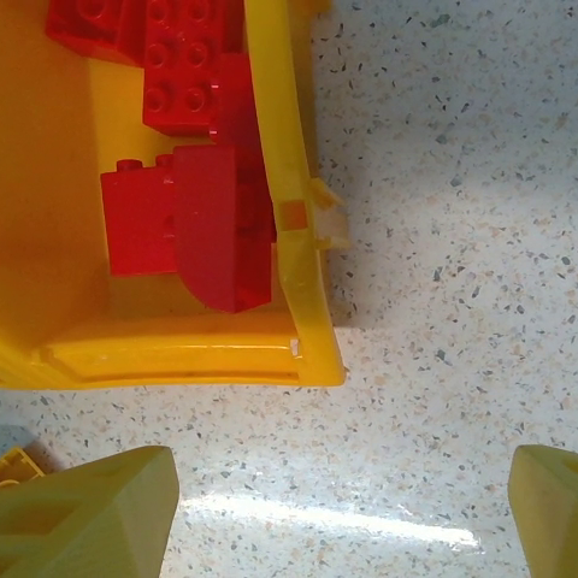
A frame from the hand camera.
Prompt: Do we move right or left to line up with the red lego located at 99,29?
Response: left

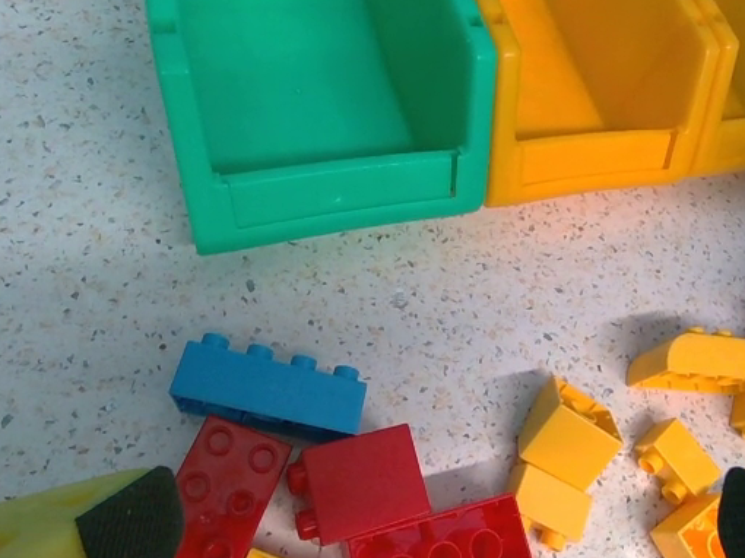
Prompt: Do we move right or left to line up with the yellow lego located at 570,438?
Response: right

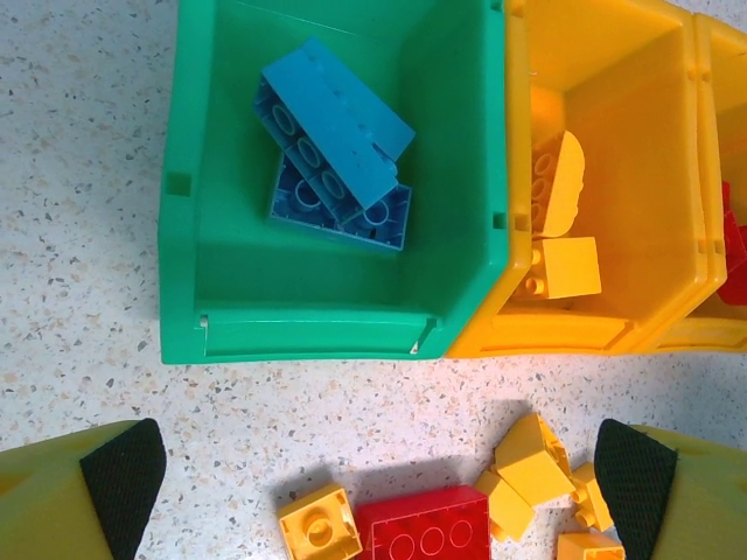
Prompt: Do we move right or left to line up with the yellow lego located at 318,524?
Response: left

